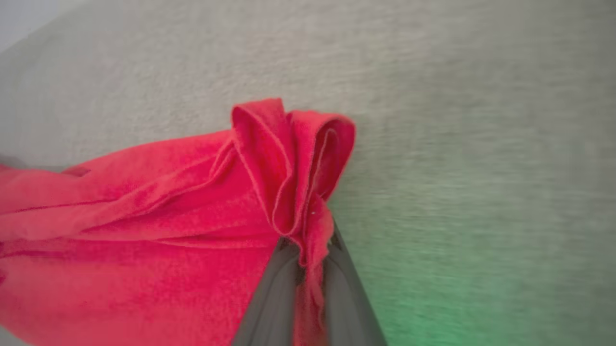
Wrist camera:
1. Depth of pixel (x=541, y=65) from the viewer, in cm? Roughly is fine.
10
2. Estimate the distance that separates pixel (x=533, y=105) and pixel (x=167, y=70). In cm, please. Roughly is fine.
22
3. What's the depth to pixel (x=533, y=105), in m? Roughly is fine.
0.10
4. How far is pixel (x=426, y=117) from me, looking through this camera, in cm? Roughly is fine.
11
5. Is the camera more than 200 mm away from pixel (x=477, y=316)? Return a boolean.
False
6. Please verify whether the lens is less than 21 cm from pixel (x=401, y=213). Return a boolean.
True
